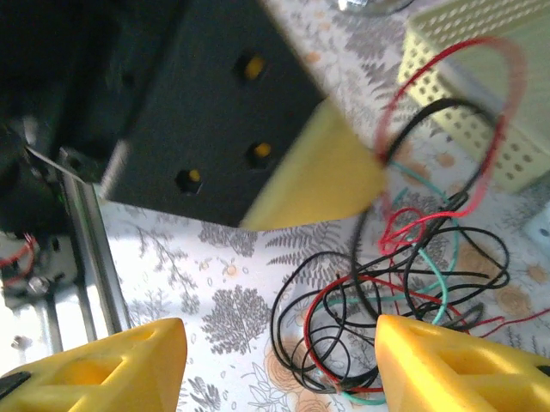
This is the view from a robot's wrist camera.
Measured left/right from the fingertips, the yellow basket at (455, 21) sits 208 mm right.
In the gripper's forward direction, the gap from the tips to the yellow basket measures 366 mm.
